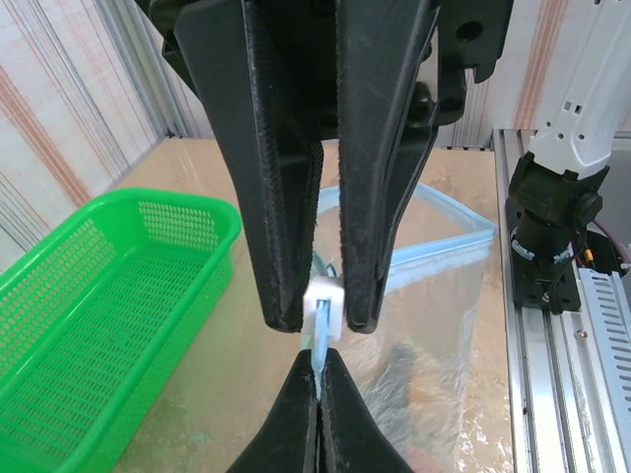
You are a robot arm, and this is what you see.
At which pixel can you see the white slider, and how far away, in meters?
(325,303), 0.087 m
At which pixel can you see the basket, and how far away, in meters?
(100,297), 0.554 m
